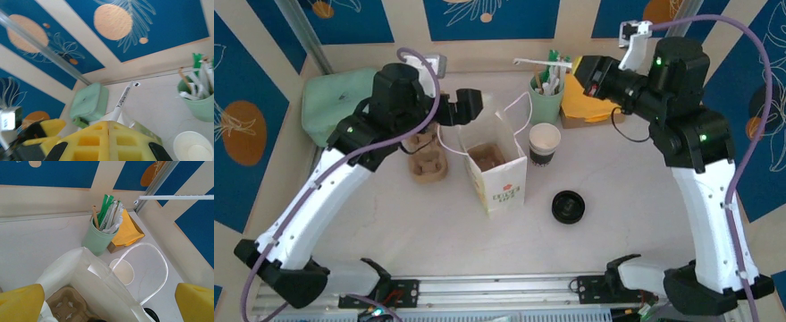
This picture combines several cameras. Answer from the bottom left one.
Q: I'm aiming for the cardboard carrier seen at (68, 308): left or right from here?
A: left
Q: In the eye-in-hand camera, how far vertically is the cardboard carrier seen at (68, 308) from the gripper's approach line? In centimetres, please.
A: down by 29.4
Q: What depth would a depth sensor at the camera report for the cardboard carrier seen at (68, 308)? In centimetres, please.
A: 40.8
